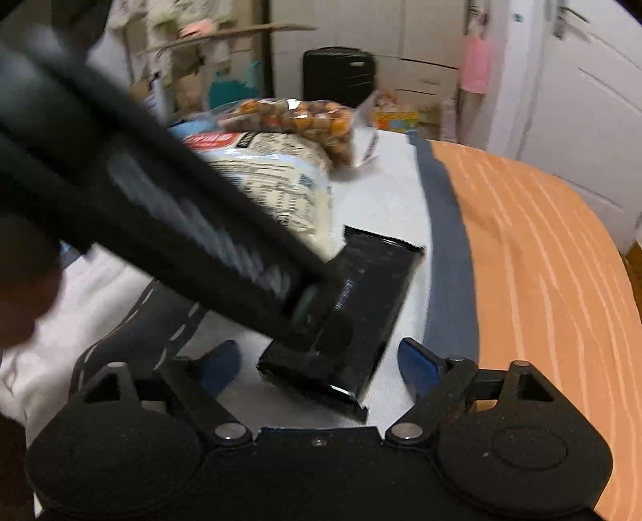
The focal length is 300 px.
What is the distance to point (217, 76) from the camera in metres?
1.30

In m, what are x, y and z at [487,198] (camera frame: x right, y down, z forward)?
(0.168, -0.077, 0.256)

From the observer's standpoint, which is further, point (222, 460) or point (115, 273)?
point (115, 273)

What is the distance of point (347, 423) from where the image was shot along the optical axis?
12.3cm

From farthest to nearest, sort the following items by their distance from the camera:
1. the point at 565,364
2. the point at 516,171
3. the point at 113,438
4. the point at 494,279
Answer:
the point at 516,171, the point at 494,279, the point at 565,364, the point at 113,438

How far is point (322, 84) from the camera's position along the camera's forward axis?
1.26 m

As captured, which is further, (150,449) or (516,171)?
(516,171)

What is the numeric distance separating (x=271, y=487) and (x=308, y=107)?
284 millimetres

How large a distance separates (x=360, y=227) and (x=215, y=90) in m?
1.43

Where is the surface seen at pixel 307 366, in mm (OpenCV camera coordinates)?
(-5, 41, 131)

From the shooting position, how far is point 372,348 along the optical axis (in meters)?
0.14

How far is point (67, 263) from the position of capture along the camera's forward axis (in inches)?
8.30

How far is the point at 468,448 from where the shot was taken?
47mm

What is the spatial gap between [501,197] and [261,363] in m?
0.28

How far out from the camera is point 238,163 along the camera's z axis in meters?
0.22

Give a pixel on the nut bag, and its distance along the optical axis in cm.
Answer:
(297, 120), 25.1 cm

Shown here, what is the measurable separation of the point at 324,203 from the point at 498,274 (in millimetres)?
143

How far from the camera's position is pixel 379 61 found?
1.29 meters
